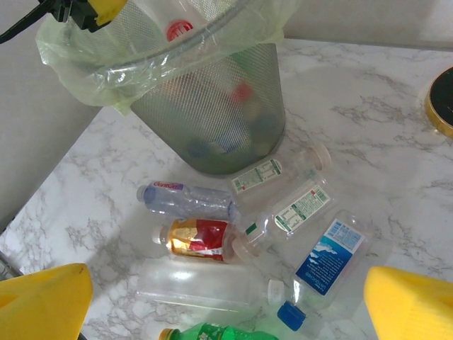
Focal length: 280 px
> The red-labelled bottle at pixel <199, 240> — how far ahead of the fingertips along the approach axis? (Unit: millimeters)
252 mm
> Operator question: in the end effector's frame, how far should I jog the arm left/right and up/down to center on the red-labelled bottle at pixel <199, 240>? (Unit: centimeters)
4.2 cm to the left and 18.3 cm down
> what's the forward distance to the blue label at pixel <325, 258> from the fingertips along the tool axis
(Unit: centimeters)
19.5 cm
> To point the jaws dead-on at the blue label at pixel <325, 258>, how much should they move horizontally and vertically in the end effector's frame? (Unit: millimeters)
119 mm to the right and 165 mm down
